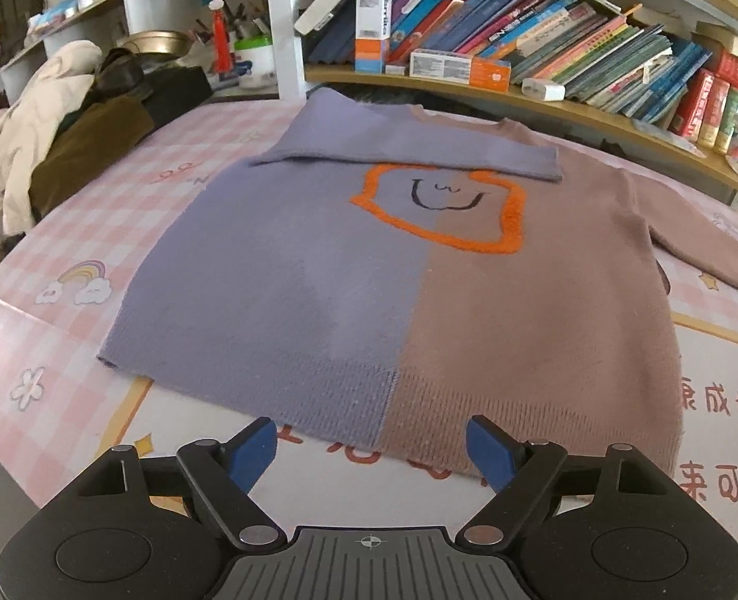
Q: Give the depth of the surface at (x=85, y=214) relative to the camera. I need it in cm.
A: It's about 34.4 cm away.
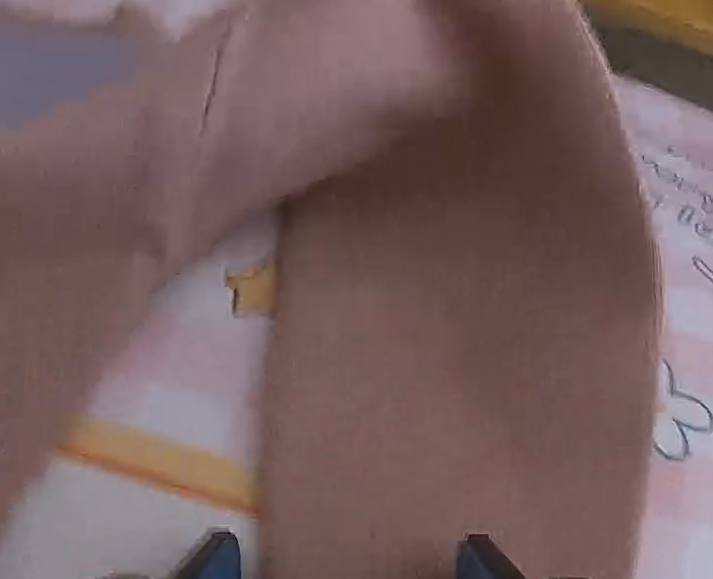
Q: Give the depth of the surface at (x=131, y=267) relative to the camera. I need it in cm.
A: It's about 21.4 cm away.
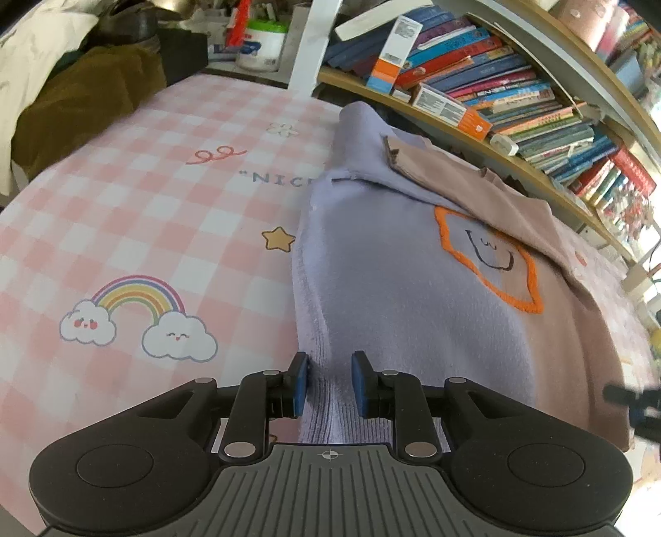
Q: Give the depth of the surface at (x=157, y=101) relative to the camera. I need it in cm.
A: It's about 31.3 cm away.
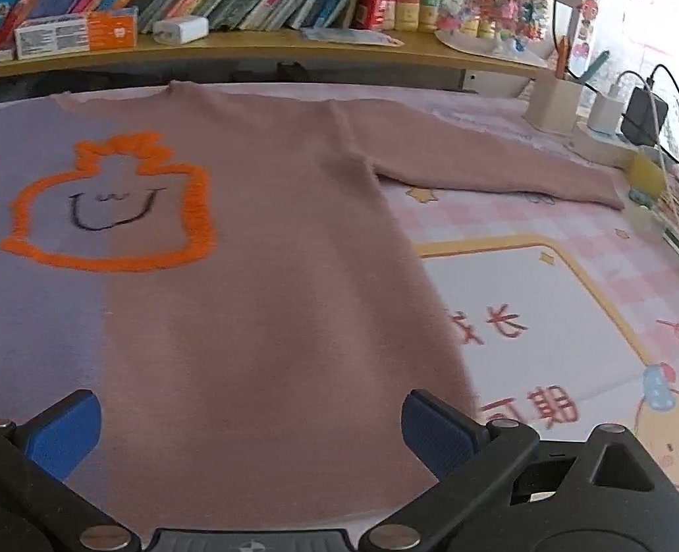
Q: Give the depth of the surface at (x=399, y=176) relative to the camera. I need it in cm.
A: It's about 38.9 cm away.
